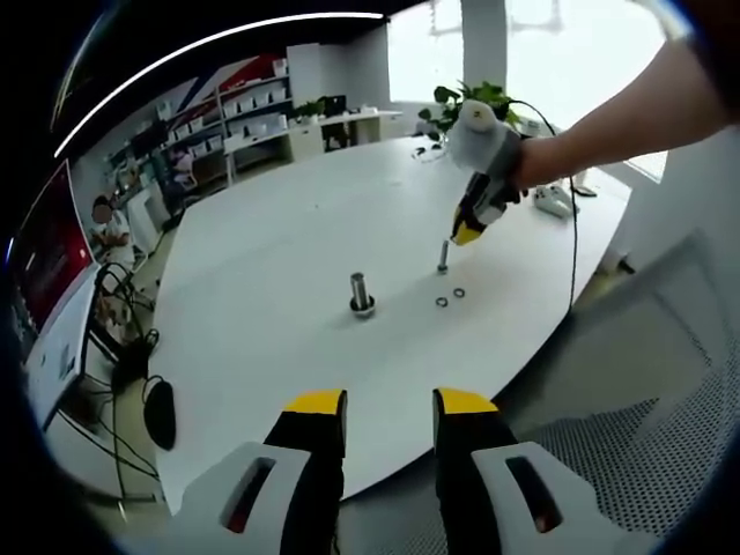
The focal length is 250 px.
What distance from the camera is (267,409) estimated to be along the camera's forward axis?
0.816 ft

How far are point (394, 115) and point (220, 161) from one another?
346.3 centimetres

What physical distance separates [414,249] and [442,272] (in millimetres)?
79

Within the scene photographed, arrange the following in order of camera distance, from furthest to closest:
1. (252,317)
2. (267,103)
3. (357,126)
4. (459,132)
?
(267,103), (357,126), (252,317), (459,132)

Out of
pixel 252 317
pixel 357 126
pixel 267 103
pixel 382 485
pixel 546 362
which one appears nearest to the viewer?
pixel 382 485

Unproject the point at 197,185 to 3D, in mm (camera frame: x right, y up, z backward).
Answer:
(-3408, 1750, -3217)

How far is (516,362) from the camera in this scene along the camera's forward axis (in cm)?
27.8

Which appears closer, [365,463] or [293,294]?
[365,463]

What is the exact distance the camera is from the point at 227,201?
762mm

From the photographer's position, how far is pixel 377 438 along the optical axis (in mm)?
227

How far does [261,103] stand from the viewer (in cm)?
344.7

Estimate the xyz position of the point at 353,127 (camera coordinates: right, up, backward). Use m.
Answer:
(-0.475, 2.314, -3.134)

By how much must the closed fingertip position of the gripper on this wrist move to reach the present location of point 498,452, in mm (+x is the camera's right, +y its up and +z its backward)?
(39, -3, 67)

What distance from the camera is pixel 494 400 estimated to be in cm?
24.6

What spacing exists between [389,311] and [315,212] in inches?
14.97

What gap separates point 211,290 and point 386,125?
3314 millimetres

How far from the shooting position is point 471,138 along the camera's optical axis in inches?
8.49

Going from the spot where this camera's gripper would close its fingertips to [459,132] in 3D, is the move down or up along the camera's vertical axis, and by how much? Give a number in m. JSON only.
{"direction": "up", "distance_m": 0.212}

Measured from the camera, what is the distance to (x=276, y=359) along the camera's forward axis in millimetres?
302

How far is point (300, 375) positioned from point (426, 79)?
13.486 ft

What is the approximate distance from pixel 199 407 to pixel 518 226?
71.8 centimetres

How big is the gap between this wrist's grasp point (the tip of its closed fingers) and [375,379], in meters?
0.169

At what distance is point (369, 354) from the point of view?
12.04 inches

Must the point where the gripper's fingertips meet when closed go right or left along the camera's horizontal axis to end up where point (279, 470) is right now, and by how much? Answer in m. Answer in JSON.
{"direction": "left", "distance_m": 0.027}

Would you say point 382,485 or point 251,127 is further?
point 251,127

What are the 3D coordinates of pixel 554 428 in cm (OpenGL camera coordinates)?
(20.5, -17.7, -20.3)

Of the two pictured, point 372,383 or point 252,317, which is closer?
point 372,383
